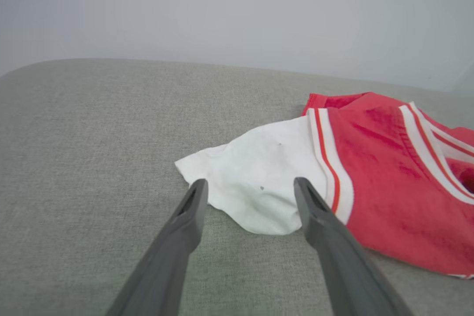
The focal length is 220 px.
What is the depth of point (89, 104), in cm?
24.4
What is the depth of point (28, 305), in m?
0.124
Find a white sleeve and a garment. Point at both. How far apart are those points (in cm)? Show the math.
White sleeve: at (250, 168), depth ≈ 16.7 cm
Garment: at (428, 192), depth ≈ 15.7 cm
Gap across the image ≈ 13.2 cm
Depth gap = 16.7 - 15.7 = 1.0 cm
Straight-line distance = sqrt(gap across the image^2 + depth gap^2) = sqrt(13.2^2 + 1.0^2) = 13.2 cm
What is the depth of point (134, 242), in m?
0.153
